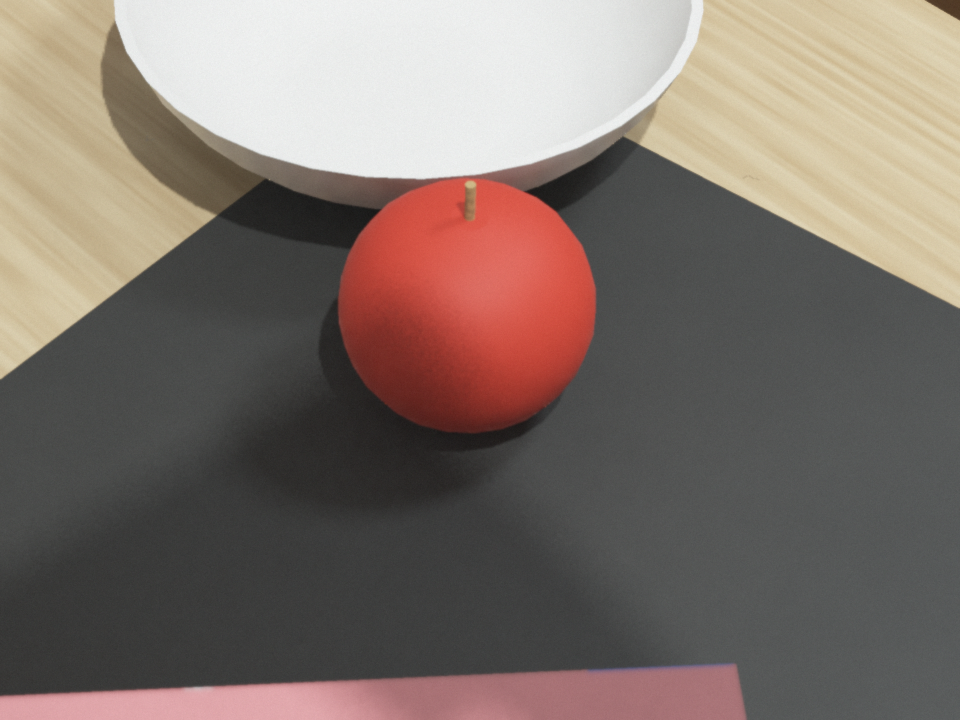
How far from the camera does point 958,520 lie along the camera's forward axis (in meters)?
0.537

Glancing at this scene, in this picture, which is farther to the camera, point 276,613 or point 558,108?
point 558,108

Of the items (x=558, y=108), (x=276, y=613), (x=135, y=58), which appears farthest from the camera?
(x=558, y=108)

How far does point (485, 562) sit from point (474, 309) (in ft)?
0.196

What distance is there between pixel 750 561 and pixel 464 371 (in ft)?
0.265

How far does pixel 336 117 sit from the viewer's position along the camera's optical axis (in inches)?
24.78

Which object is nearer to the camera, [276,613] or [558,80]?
[276,613]

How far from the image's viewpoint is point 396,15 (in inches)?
26.06

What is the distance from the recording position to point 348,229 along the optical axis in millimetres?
603

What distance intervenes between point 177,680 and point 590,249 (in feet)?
0.563

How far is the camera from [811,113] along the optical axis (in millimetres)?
642

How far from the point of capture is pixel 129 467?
54.3 centimetres

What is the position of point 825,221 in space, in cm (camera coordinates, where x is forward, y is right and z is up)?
(61.1, 9.3, 3.7)

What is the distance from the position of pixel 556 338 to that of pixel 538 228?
0.026 meters

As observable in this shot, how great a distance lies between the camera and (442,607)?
515 millimetres

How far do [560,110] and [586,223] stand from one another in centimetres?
4.2

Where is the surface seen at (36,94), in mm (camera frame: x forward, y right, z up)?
(640, -126, 75)

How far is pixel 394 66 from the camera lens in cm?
64.6

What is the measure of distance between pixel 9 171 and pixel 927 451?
257 millimetres

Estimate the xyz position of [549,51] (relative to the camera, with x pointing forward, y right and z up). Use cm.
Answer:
(65.0, 2.0, 8.9)

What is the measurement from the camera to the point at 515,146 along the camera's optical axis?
62.2 cm

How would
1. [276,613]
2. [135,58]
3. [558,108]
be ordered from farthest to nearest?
[558,108] > [135,58] > [276,613]
